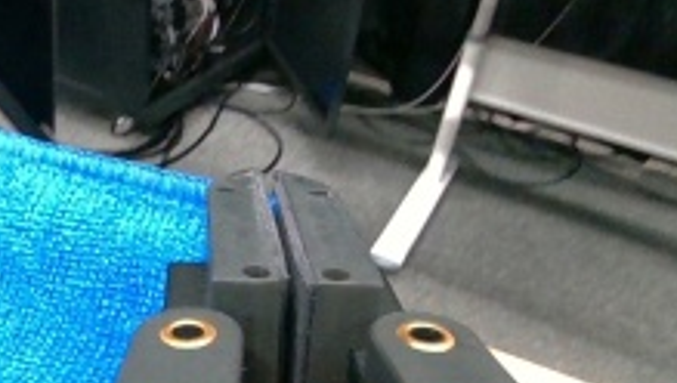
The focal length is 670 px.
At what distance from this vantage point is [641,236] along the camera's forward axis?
1674 millimetres

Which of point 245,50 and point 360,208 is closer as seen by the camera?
point 360,208

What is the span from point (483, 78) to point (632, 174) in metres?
0.590

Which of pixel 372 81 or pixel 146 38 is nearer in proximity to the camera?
pixel 146 38

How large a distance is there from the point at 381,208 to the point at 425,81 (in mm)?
520

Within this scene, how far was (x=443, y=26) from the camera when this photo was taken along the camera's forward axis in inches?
74.05

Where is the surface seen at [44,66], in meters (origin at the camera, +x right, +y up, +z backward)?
(-0.622, 0.269, -1.350)

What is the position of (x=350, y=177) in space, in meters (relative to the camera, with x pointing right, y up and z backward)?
(0.024, 0.034, -1.685)

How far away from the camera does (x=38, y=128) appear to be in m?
1.404

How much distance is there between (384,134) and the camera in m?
1.880

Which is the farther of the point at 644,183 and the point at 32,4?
the point at 644,183

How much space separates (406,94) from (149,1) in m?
0.839

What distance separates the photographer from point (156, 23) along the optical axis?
1.598m

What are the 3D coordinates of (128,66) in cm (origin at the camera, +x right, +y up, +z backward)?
(-49.0, 29.4, -151.9)

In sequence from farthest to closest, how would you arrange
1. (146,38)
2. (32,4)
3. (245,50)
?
(245,50), (146,38), (32,4)

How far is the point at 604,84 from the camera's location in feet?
4.846

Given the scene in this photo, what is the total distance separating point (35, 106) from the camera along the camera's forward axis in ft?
4.653

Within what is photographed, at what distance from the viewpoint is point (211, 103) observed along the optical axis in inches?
73.84

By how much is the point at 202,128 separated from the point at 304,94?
0.943ft

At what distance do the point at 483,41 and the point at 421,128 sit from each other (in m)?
0.488

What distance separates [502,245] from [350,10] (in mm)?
607

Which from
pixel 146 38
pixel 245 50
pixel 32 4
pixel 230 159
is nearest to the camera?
pixel 32 4

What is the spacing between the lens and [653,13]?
5.678ft
